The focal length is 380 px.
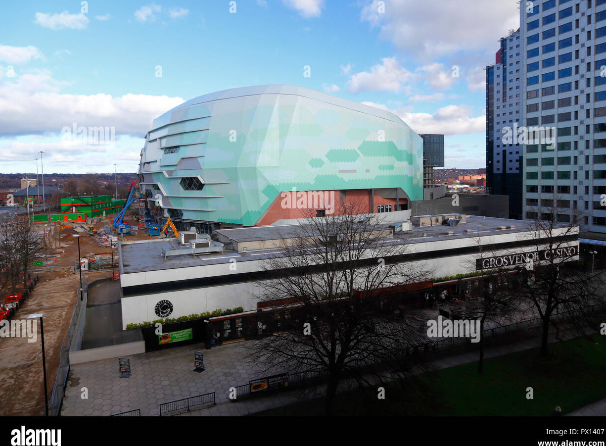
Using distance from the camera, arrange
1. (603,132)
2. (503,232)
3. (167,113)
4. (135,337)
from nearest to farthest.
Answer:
(135,337), (503,232), (603,132), (167,113)

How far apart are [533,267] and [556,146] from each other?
39.2 metres

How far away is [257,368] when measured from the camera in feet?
64.9

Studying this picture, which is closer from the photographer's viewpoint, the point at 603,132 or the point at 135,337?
the point at 135,337

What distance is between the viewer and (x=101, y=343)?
2306cm

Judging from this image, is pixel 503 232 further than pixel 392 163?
No

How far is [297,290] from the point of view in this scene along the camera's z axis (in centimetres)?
1976

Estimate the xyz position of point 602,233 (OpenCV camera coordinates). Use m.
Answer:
(38.97, 1.34, 49.29)

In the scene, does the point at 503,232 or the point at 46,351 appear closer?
the point at 46,351

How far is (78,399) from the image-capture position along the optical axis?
1707 cm

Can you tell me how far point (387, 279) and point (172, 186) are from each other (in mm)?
42534

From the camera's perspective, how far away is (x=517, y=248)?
108 feet

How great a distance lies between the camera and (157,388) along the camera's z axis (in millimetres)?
17824

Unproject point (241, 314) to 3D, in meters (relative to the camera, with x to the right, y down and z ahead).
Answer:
(-3.70, 5.50, 23.16)

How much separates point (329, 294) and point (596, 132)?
5231 centimetres

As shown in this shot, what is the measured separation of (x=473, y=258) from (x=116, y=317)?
2822cm

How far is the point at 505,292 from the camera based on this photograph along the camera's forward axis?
68.5 feet

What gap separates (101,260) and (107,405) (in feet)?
122

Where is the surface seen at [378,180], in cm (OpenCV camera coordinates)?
(1037, -580, 5254)

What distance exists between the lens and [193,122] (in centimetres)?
5309

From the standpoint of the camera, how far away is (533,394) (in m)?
16.7

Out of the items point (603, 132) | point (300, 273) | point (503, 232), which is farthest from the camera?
point (603, 132)

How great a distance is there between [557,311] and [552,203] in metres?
39.4
